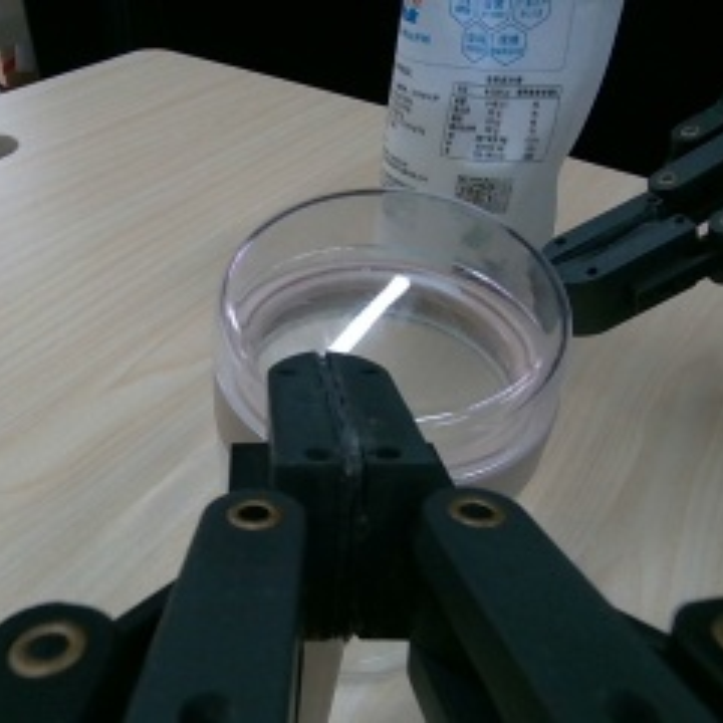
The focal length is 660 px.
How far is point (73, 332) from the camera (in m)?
0.303
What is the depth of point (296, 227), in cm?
17.0
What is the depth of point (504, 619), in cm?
5.7
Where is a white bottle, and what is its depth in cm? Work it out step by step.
Position in the image: (498, 58)
Endpoints: (397, 65), (584, 124)
Size in pixels = √((584 - 397)² + (124 - 65)²) = 196 px
True size ≈ 7.1 cm
Depth = focal length × true size / size in pixels = 660 × 7.1 / 196 = 23.9 cm
